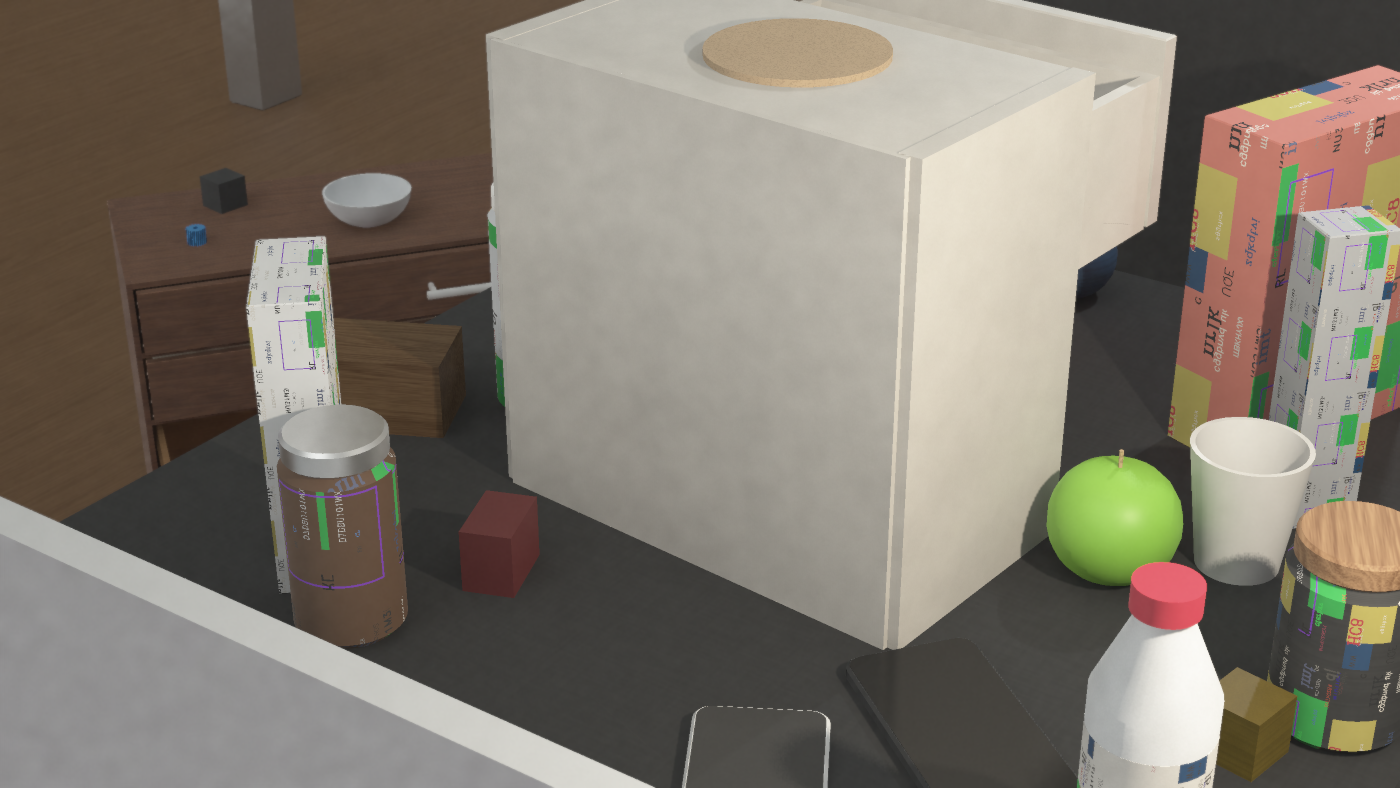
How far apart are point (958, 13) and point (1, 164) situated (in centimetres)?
337.9

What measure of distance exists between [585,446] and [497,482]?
0.084 meters

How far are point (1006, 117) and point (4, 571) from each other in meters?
0.513

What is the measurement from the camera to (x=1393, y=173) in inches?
49.02

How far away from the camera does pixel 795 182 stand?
103.3cm

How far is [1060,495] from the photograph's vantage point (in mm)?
1152

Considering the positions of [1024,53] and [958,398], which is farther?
[1024,53]

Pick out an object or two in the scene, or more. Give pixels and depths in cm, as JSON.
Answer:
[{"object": "block", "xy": [499, 544], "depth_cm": 114.4}, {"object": "box", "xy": [1334, 342], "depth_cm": 116.5}]

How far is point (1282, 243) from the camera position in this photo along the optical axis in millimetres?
1208

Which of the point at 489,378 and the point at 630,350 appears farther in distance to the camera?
the point at 489,378

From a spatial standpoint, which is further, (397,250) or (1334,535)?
(397,250)

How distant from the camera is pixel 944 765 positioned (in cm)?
101.4

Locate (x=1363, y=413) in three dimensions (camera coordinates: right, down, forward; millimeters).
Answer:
(378, 11, 1192)

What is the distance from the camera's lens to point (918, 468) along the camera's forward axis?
42.07 inches

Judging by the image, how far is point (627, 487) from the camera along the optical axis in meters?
1.201

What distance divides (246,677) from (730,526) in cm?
39.1

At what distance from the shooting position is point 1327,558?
99.0 centimetres

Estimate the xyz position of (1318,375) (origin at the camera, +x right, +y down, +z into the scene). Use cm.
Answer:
(34.6, -1.0, 117.2)
